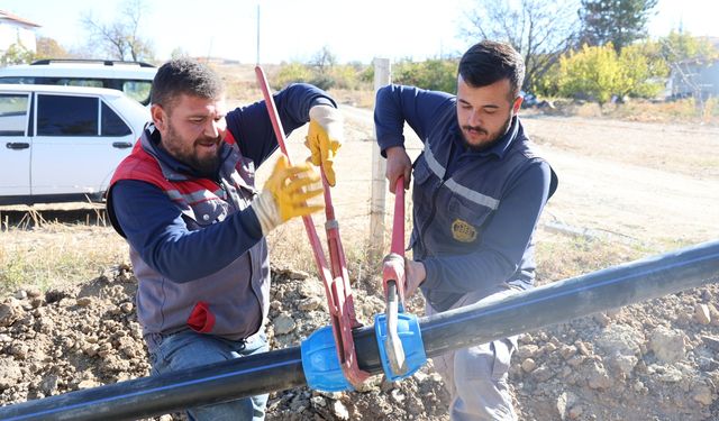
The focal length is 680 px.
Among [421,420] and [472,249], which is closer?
[472,249]

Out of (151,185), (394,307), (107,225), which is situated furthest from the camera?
(107,225)

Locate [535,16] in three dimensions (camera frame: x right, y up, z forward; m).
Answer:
(9.24, 10.22, 35.69)

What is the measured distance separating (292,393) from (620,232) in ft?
15.6

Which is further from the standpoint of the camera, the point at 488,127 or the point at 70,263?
the point at 70,263

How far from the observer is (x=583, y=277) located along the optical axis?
1.56 m

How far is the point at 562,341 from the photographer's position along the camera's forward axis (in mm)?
3682

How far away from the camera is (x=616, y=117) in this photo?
975 inches

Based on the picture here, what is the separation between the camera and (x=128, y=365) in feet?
11.7

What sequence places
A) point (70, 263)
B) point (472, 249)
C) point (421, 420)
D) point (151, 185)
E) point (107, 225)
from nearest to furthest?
point (151, 185) < point (472, 249) < point (421, 420) < point (70, 263) < point (107, 225)

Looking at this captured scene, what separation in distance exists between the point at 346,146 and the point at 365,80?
3120 centimetres

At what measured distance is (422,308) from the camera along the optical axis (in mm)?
4164

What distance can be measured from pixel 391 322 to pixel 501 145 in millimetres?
1071

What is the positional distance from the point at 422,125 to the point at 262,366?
1.70 metres

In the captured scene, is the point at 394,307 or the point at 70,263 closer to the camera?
the point at 394,307

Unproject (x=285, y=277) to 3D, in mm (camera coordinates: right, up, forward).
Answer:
(-447, -410, 4125)

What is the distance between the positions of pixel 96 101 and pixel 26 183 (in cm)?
117

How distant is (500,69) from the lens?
7.72 feet

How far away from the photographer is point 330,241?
193 centimetres

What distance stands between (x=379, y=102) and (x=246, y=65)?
253 ft

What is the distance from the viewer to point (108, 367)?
352 cm

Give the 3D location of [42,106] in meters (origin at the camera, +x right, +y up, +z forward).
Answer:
(-3.52, 1.16, 7.52)

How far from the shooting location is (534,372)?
353 centimetres
